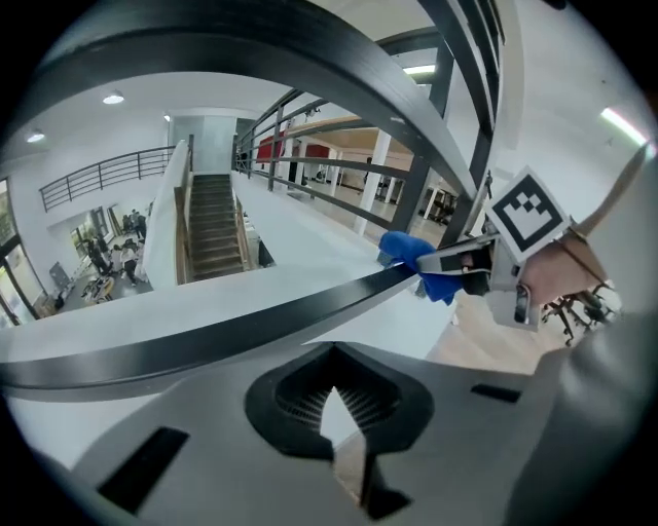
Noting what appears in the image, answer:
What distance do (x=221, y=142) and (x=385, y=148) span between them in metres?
7.25

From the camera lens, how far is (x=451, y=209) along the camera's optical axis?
9.258 ft

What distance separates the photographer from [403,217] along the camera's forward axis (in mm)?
461

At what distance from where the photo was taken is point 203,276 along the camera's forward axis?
282.8 cm

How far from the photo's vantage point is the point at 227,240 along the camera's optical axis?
11.136ft

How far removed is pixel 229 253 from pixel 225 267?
0.38 metres

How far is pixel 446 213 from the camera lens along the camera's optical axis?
9.823ft

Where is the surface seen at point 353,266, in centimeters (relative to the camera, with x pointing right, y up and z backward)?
(7.0, -1.1, -52.1)

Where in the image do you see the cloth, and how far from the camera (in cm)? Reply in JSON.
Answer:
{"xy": [408, 248], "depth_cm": 23.4}

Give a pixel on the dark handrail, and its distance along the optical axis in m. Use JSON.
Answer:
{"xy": [207, 334], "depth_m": 0.162}

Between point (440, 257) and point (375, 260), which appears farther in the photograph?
point (375, 260)

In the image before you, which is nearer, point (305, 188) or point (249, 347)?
point (249, 347)

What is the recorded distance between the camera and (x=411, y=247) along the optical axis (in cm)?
23.2

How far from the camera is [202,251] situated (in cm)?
298.7

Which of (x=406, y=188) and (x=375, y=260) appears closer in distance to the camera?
(x=406, y=188)

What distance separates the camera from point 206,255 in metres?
3.01

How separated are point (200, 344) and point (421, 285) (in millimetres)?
528

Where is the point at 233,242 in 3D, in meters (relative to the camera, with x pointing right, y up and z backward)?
(-2.449, 0.513, -3.458)

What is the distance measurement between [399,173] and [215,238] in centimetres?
418.4
